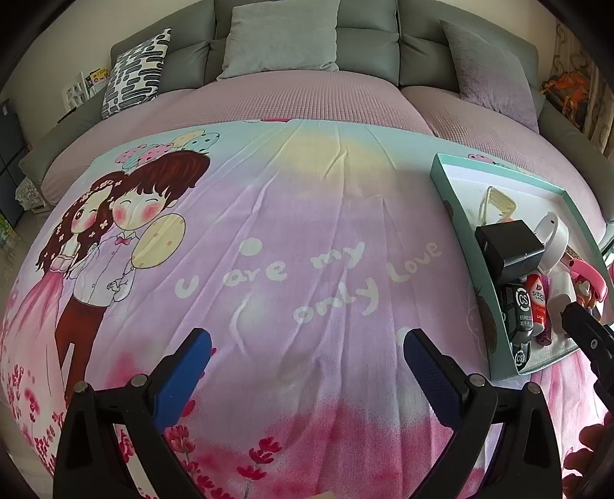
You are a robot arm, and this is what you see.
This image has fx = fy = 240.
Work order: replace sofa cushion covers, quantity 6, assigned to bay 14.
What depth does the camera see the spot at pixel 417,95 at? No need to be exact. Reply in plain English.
Around 55 centimeters.

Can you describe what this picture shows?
A black gripper is held over a table covered with a pink and purple cartoon cloth, with a box of assorted small items on the right and a grey-green sofa with cushions behind.

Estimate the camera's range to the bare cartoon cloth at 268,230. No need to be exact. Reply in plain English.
It's 19 centimeters away.

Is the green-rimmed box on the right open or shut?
Open, with no lid on

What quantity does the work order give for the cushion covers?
6 covers

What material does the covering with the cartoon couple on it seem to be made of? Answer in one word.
Fabric

